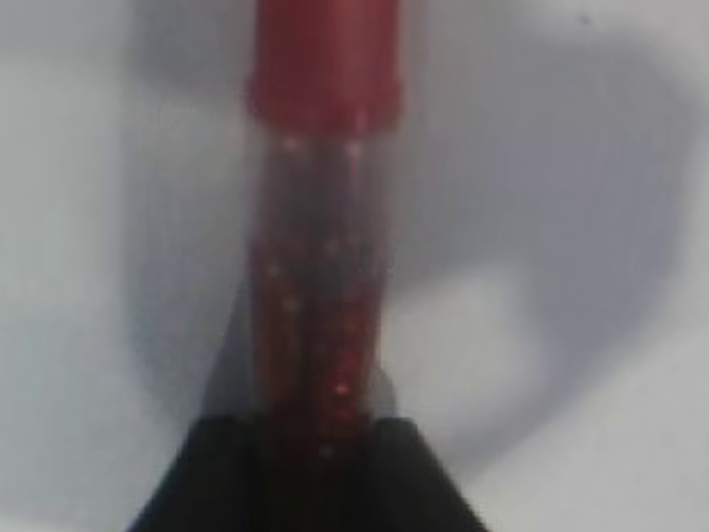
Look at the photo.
The z-distance from the camera to the red glitter glue pen @ (324, 127) is 3.9 in.
Looking through the camera, point (331, 274) is about 4.2 in away.
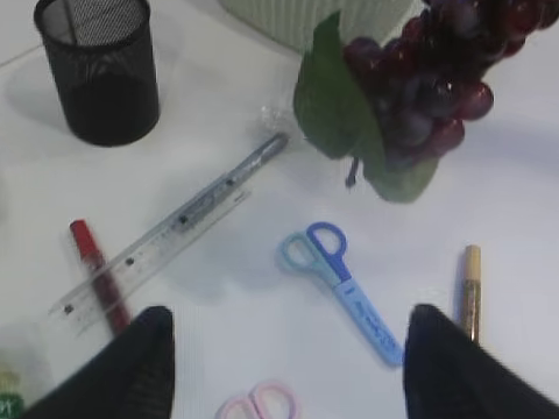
The z-distance from the camera to point (207, 51) is 22.3 in.
Looking through the camera, point (87, 43) is about 18.8 in away.
